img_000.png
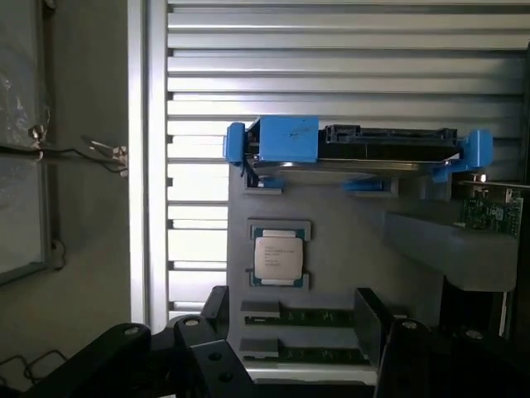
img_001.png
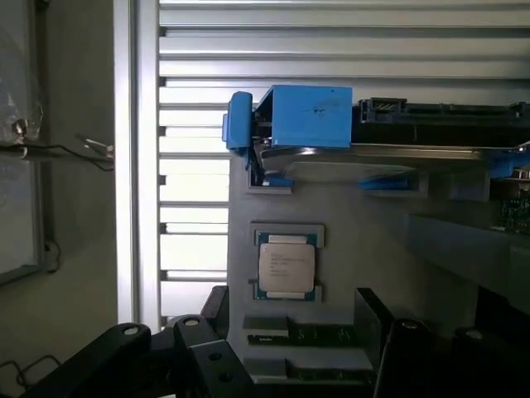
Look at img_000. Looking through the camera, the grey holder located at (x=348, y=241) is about 29.8 centimeters away.
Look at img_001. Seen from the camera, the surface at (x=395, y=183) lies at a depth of 23.5 centimeters.
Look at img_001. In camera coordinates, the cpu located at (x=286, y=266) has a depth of 24.8 centimeters.
